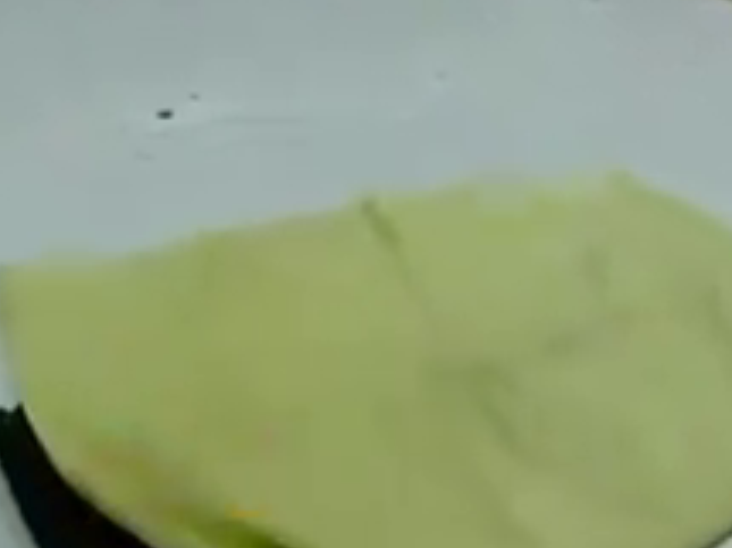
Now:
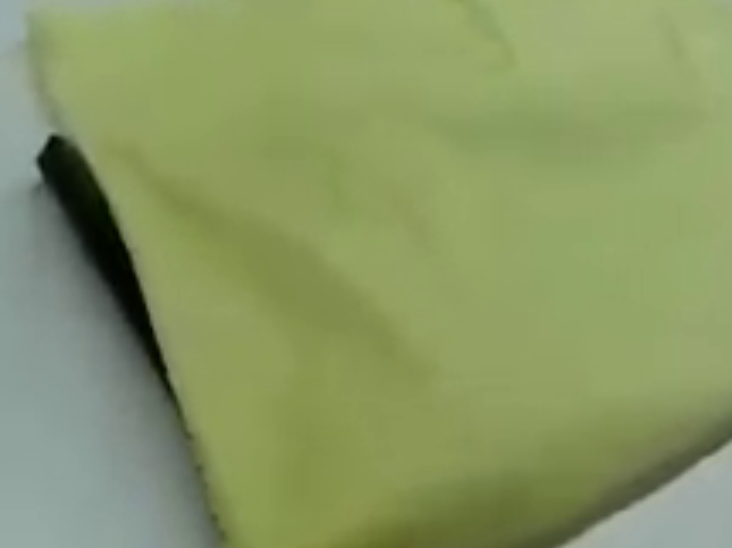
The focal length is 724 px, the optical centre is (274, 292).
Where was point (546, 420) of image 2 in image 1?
out of view
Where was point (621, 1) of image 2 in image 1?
[594, 249]
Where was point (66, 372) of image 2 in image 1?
out of view
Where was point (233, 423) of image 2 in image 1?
out of view
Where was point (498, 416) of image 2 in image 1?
out of view
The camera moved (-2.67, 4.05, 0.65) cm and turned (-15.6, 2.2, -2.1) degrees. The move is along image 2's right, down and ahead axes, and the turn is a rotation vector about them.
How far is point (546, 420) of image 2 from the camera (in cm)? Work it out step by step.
Same point in image 1: out of view, so can't triangulate
Depth ~ 15.3 cm
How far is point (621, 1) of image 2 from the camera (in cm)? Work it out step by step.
Same point in image 1: (594, 249)
Lens distortion: too large to triangulate
Depth ~ 30.1 cm
